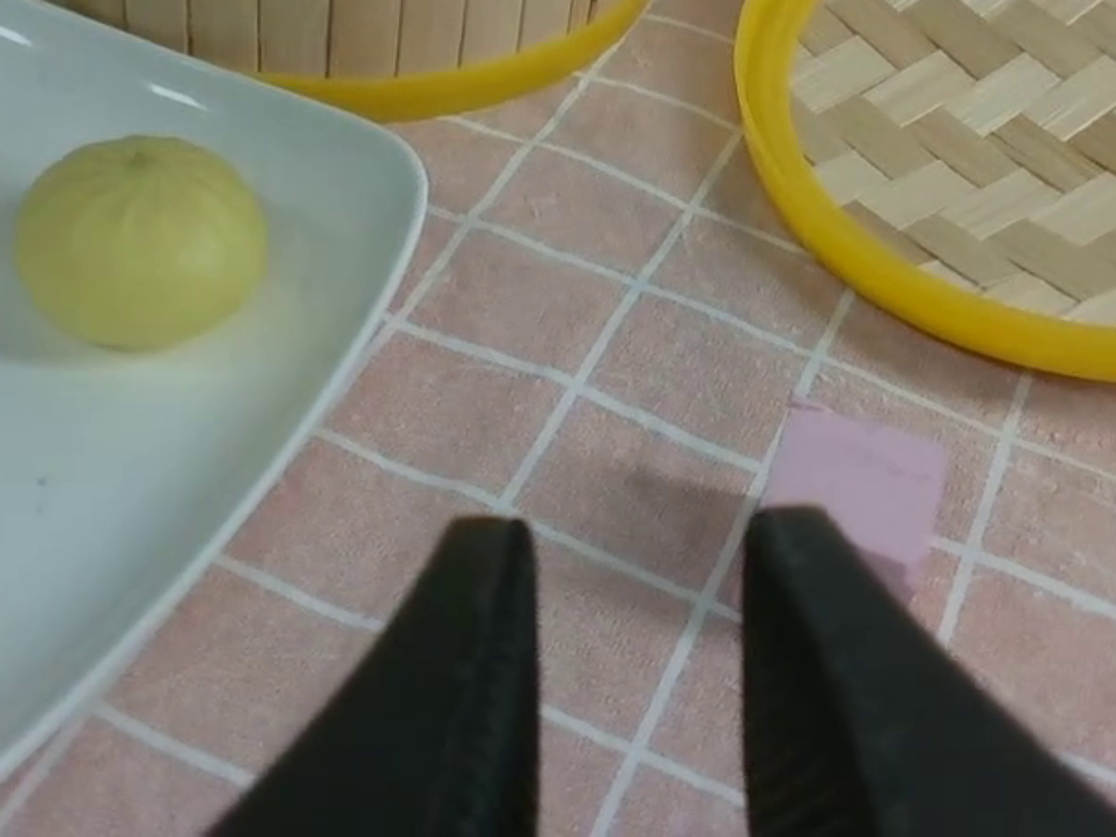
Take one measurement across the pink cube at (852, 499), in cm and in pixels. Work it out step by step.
Real size ~ 3.4 cm
Edges: (770, 473), (932, 525)
Size in pixels = sqrt((932 - 770)**2 + (525 - 473)**2) = 170 px
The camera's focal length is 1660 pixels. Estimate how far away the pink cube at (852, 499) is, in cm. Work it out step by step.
Depth = focal length * real size / size in pixels = 1660 * 3.4 / 170 = 33.2 cm
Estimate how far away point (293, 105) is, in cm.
42.9
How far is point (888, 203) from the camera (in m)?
0.454
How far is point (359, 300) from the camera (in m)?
0.390
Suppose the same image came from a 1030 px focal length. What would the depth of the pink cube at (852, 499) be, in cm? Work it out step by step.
Depth = focal length * real size / size in pixels = 1030 * 3.4 / 170 = 20.6 cm
